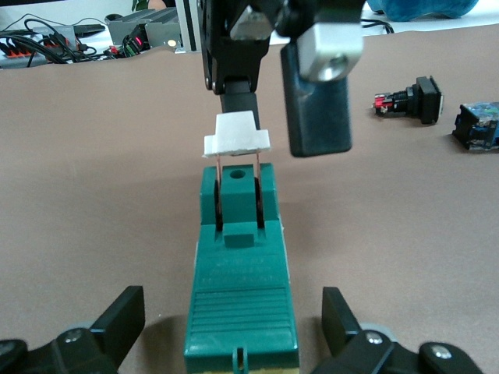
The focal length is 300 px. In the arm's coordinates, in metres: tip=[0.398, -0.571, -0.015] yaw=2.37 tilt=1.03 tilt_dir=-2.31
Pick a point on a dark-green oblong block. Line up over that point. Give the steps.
Dark-green oblong block: pixel (240, 296)
Where the gripper would land: (232, 304)
Offset right in the picture: about 0.007 m
Offset up in the picture: about -0.021 m (measured parallel to the ground, though from here the point appears above the landing spot)
Picture right, in the arm's axes = (cos(yaw), sin(yaw)) = (cos(2.37), sin(2.37)) = (-0.717, 0.697)
Picture up, in the arm's axes = (-sin(yaw), cos(yaw)) = (-0.697, -0.717)
Move = offset right * picture right + offset up * picture up = 0.007 * (-0.717, 0.697) + (-0.021) * (-0.697, -0.717) = (0.010, 0.020) m
Target = tip + move = (0.398, -0.571) + (0.010, 0.020) = (0.408, -0.551) m
Length of the move = sqrt(0.010^2 + 0.020^2) = 0.022 m
Already lined up (within 0.02 m)? 0.022 >= 0.02, so no
